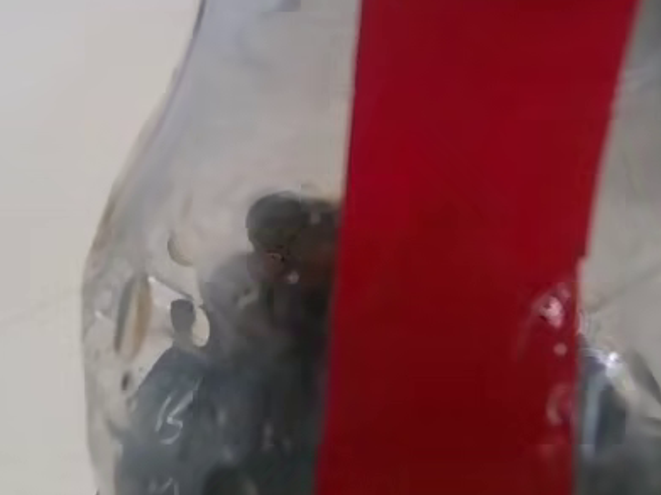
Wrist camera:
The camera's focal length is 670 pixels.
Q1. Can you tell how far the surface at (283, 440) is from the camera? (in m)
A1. around 0.105 m

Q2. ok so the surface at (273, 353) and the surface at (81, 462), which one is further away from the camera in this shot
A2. the surface at (81, 462)

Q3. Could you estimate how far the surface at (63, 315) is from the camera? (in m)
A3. around 0.257 m

